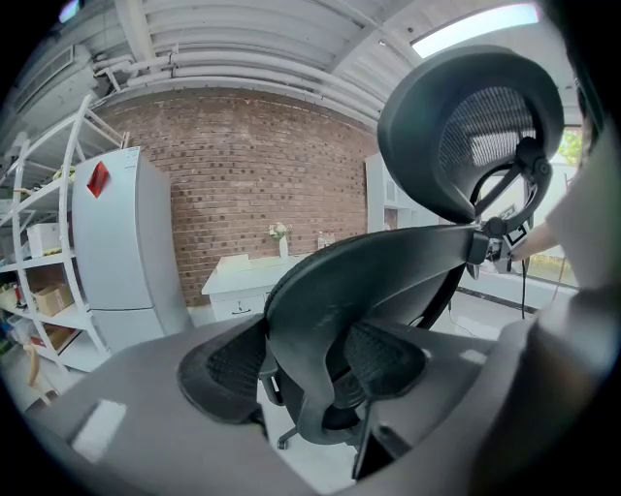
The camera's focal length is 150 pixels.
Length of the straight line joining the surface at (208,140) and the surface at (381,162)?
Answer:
Approx. 1855 millimetres.
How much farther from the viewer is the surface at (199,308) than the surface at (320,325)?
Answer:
Approx. 1045 millimetres.
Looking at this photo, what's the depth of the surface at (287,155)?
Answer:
Approx. 1341 millimetres.
